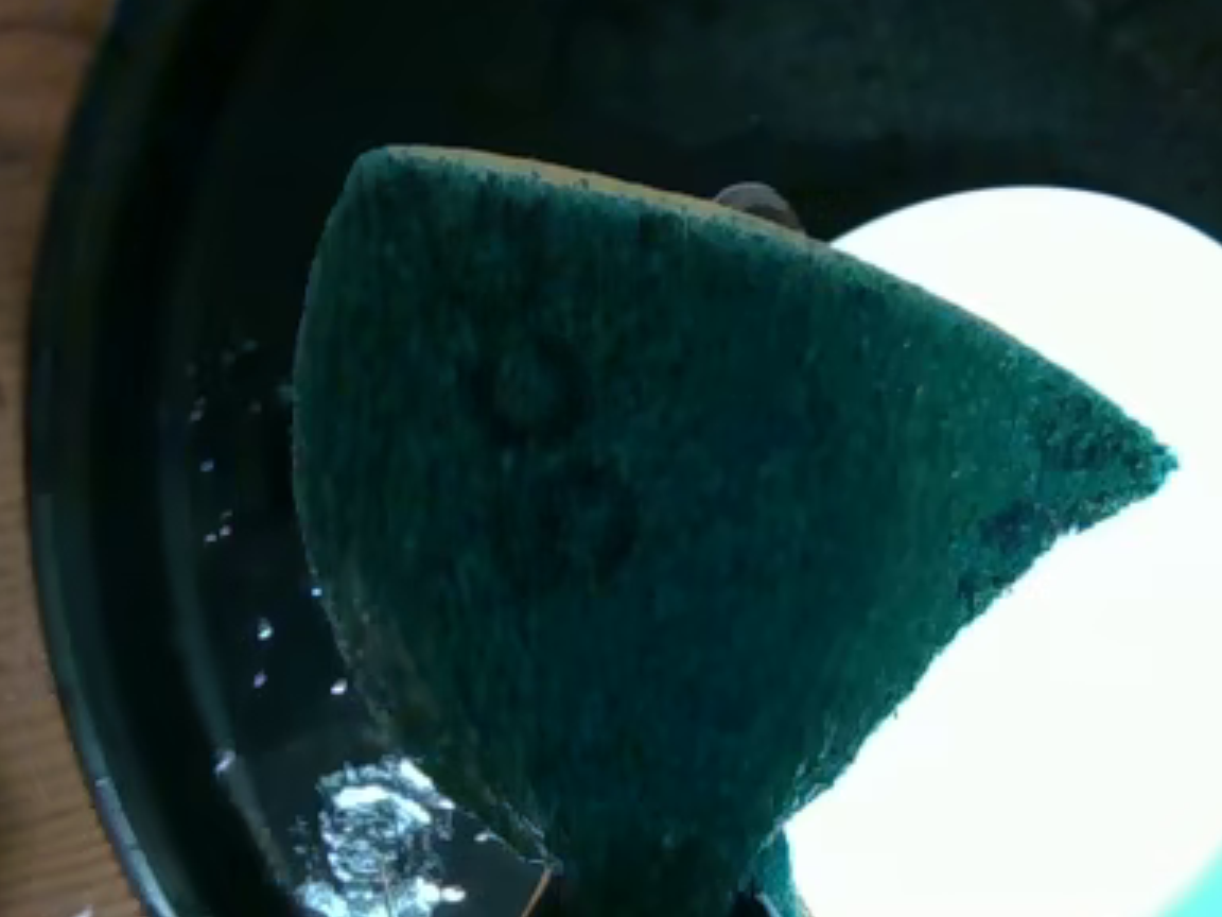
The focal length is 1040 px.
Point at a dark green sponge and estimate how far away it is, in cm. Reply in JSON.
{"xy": [688, 466], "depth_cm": 7.4}
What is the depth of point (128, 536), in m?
0.17
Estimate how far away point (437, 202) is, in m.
0.07
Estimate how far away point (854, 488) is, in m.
0.08
